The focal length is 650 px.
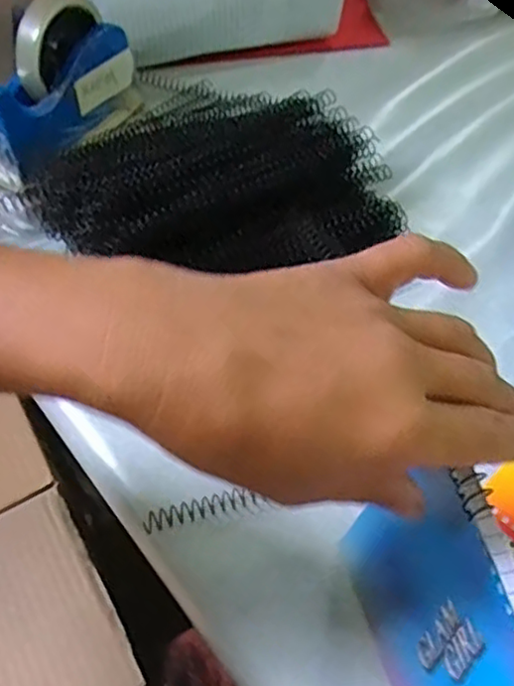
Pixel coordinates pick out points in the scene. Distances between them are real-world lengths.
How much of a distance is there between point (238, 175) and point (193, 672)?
346 millimetres

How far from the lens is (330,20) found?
2.174 ft

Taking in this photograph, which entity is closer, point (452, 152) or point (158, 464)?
point (158, 464)

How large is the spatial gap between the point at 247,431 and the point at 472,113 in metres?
0.540

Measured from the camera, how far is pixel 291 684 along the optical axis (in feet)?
1.038

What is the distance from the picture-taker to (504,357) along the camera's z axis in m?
0.446

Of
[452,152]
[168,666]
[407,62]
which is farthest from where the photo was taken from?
[407,62]

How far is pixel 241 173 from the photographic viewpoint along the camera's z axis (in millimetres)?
450

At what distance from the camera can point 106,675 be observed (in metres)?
0.424

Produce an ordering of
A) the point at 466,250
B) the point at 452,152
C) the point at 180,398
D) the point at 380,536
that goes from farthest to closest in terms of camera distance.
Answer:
the point at 452,152 > the point at 466,250 > the point at 380,536 > the point at 180,398

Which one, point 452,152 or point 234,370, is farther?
point 452,152

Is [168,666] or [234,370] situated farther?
[168,666]

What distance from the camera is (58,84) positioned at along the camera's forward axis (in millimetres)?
526

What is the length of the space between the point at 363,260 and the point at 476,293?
0.295 metres

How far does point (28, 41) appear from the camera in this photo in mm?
504

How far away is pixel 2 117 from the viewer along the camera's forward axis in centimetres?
49.8

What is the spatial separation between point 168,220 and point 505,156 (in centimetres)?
33.7

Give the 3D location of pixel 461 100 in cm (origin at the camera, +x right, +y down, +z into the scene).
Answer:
(19.4, -22.9, 61.8)

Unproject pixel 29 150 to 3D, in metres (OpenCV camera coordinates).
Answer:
(-0.186, -0.157, 0.524)

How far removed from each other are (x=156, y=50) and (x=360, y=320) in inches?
20.33

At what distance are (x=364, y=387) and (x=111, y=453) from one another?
24.2cm

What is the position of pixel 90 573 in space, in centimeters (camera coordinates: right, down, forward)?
(-12.3, 17.0, 47.4)

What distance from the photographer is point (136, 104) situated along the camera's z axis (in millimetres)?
598
